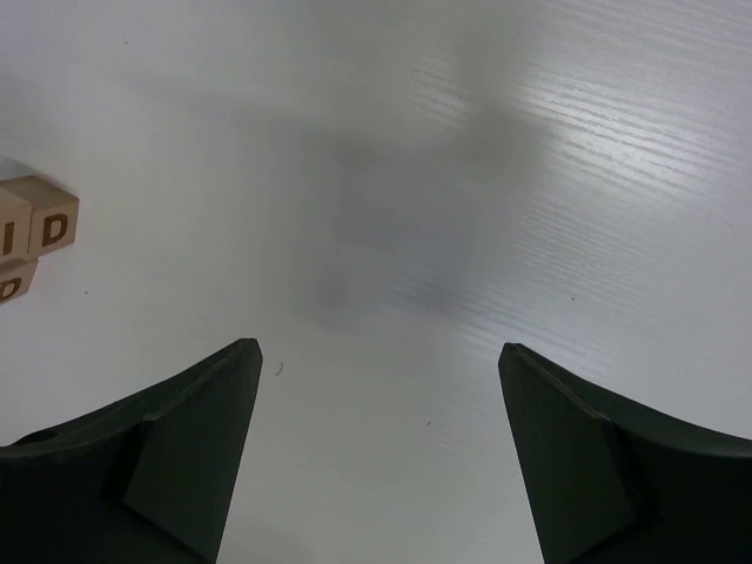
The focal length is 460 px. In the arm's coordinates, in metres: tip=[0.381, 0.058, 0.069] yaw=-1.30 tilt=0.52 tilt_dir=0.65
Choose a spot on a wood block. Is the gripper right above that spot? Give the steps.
Wood block: pixel (53, 206)
Going straight down, the gripper lands at: (412, 269)
Gap right in the picture: about -0.186 m
Gap up in the picture: about 0.027 m
Picture right, in the arm's axes = (cos(yaw), sin(yaw)) = (cos(-1.30), sin(-1.30)) = (0.267, -0.964)
Picture up, in the arm's axes = (-sin(yaw), cos(yaw)) = (0.964, 0.267)
Move = gap right * picture right + gap up * picture up = -0.186 * (0.267, -0.964) + 0.027 * (0.964, 0.267) = (-0.024, 0.187) m
Target = tip + move = (0.381, 0.058) + (-0.024, 0.187) = (0.357, 0.245) m
Distance to move = sqrt((-0.024)^2 + 0.187^2) = 0.189 m
Lined up (within 0.02 m)? 0.189 >= 0.02, so no
